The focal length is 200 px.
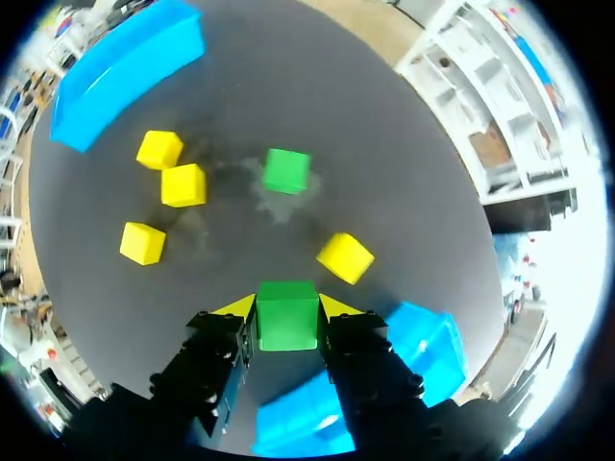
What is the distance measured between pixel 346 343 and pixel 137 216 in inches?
8.30

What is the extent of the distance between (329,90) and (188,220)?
197 mm

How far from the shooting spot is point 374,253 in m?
0.183

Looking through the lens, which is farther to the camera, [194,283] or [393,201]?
[393,201]

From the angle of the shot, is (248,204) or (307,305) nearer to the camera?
(307,305)

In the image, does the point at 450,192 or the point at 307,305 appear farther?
the point at 450,192

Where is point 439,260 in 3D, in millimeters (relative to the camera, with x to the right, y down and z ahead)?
(169, 43, 192)

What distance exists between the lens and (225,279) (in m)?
0.168

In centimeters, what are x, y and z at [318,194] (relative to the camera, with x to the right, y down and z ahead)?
(2.0, -2.7, 18.0)

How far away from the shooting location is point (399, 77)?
199 mm

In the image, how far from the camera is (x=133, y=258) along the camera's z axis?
0.429 ft

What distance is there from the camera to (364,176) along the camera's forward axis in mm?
185

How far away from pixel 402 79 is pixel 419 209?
0.188 meters

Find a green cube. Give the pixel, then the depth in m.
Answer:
(287,315), 0.088 m

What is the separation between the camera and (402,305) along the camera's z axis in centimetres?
18.3

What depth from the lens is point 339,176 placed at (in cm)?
18.3

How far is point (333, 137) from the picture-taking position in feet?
0.604

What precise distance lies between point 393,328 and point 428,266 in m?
0.080
